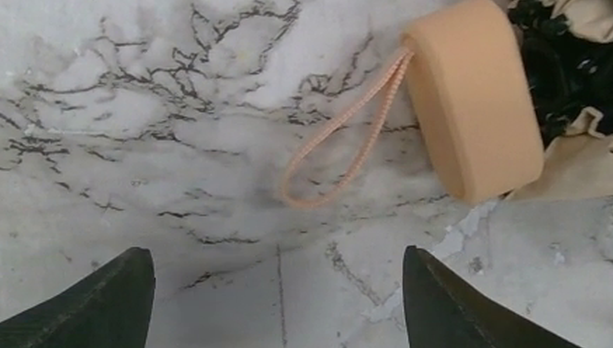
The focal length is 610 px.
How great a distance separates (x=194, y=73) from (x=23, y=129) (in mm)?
48

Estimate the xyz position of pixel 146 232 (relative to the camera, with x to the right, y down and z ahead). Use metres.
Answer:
(-0.046, 0.017, 0.173)

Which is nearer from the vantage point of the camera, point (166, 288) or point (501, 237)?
point (166, 288)

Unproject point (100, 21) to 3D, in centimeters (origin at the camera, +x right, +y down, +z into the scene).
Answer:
(-5.6, -4.1, 16.5)

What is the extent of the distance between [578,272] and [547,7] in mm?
97

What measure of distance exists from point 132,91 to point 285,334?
0.085m

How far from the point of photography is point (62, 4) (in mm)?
162

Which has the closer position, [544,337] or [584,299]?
[544,337]

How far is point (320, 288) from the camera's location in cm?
18.7

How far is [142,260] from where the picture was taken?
135 mm

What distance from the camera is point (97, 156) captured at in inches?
6.62

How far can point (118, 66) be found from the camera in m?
0.167

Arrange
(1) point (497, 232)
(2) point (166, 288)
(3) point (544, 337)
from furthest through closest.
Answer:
(1) point (497, 232)
(2) point (166, 288)
(3) point (544, 337)

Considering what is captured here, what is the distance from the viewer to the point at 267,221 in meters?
0.181

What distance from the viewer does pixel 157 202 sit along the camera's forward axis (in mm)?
173

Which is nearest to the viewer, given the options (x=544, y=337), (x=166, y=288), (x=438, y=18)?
(x=544, y=337)

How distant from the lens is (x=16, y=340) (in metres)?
0.088

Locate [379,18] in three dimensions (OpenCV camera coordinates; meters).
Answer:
(0.022, -0.046, 0.182)

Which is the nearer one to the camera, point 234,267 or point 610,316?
point 234,267

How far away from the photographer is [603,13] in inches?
5.86

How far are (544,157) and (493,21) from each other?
0.146 ft

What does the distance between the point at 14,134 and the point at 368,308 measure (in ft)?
0.377
